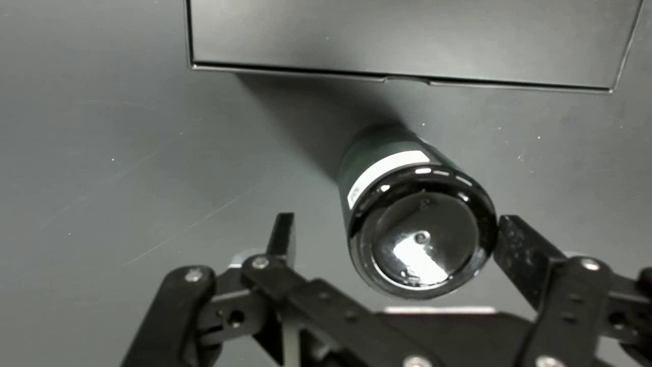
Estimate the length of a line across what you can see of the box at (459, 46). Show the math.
Actual size ≈ 19.9 cm
Opposite edges: (188, 46), (630, 46)
Size in pixels = 630 - 188 = 442 px
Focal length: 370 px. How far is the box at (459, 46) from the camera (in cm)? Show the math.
Depth = focal length × actual size / size in pixels = 370 × 19.9 / 442 = 16.7 cm
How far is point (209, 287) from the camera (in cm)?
10.2
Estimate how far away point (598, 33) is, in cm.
16.9
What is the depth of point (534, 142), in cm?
26.5
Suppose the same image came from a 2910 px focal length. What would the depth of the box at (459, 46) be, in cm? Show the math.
Depth = focal length × actual size / size in pixels = 2910 × 19.9 / 442 = 131.0 cm
